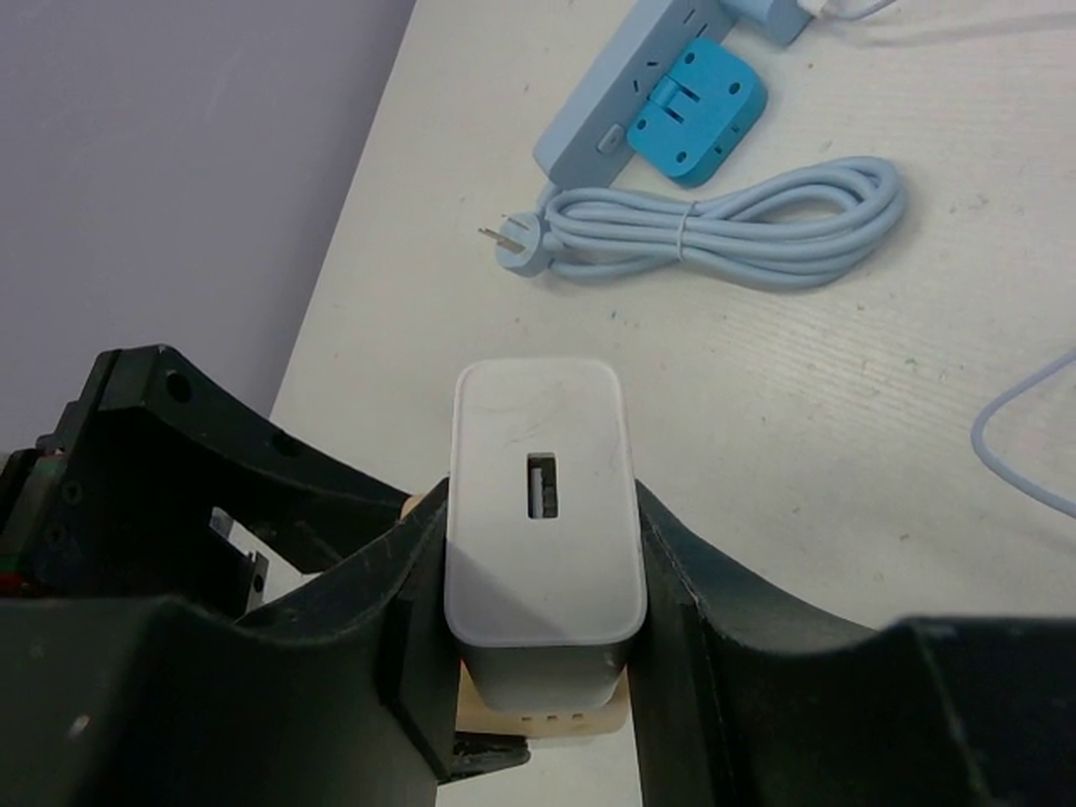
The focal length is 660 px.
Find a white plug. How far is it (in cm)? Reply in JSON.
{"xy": [543, 567], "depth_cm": 10.3}
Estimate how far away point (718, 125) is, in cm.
32.6
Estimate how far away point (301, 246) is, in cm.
63.6
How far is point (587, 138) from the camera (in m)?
0.363
